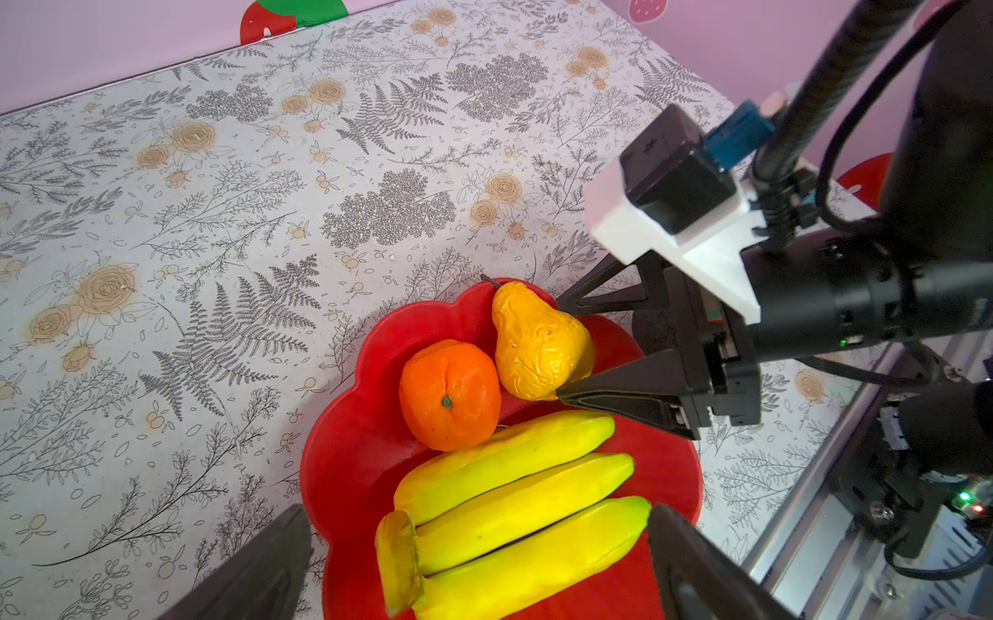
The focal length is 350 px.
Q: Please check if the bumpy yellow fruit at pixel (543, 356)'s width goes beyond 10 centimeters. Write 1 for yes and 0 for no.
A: 0
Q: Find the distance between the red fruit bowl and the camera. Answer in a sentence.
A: From the lens, the red fruit bowl is about 23 centimeters away.
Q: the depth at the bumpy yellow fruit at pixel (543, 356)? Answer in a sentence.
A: From the lens, the bumpy yellow fruit at pixel (543, 356) is about 22 centimeters away.
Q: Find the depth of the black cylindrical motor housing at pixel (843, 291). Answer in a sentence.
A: The camera sees the black cylindrical motor housing at pixel (843, 291) at a depth of 15 centimeters.
